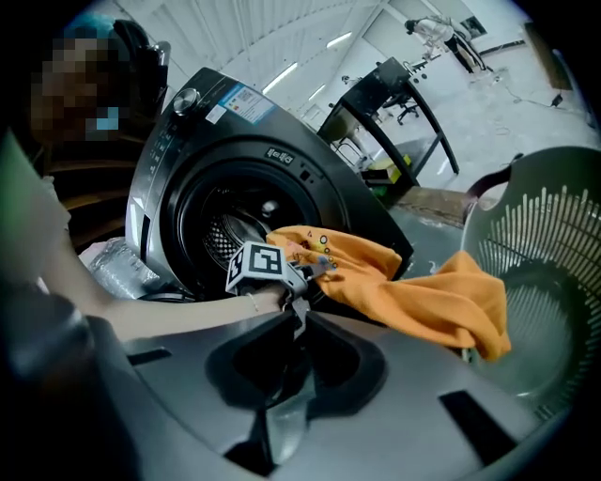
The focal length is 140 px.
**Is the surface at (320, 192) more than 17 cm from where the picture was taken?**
Yes.

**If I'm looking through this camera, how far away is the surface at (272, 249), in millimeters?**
233 mm, roughly.

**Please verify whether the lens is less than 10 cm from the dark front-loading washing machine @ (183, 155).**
No.

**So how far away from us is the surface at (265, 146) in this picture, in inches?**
9.8 in.

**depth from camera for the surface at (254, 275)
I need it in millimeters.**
The surface at (254, 275) sits about 192 mm away.

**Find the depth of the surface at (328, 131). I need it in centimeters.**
Its depth is about 77.4 cm.

